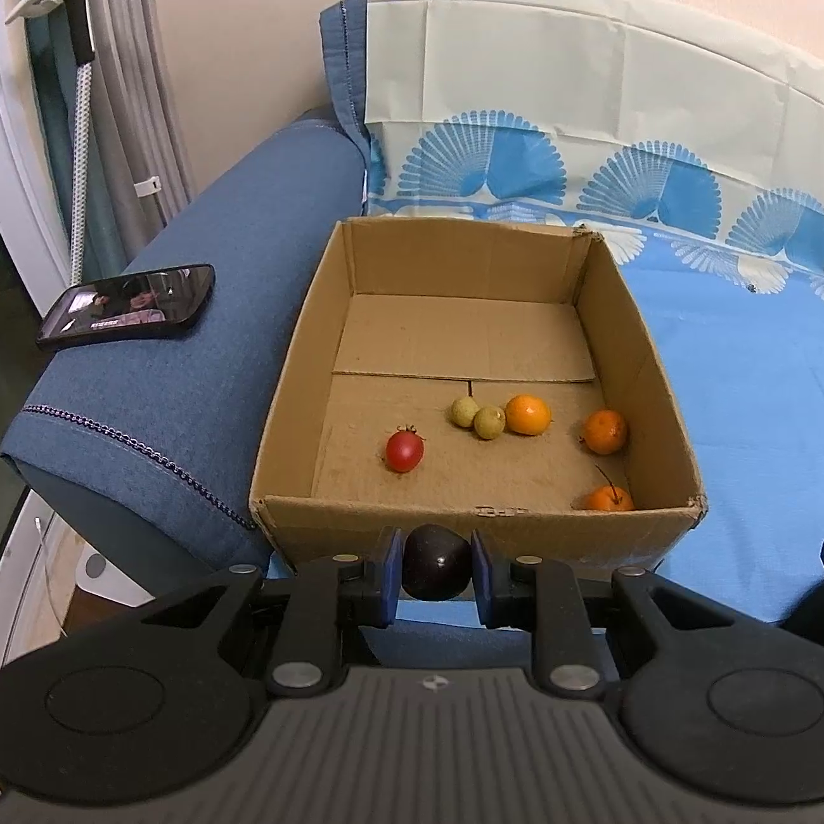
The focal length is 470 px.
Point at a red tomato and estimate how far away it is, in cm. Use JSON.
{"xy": [404, 450], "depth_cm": 37.9}
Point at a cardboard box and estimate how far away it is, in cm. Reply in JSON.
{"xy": [367, 520], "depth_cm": 26.3}
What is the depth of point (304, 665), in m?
0.062
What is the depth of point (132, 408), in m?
0.266
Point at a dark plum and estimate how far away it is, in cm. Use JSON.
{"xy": [437, 569], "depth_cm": 13.3}
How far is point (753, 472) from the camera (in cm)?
42.4
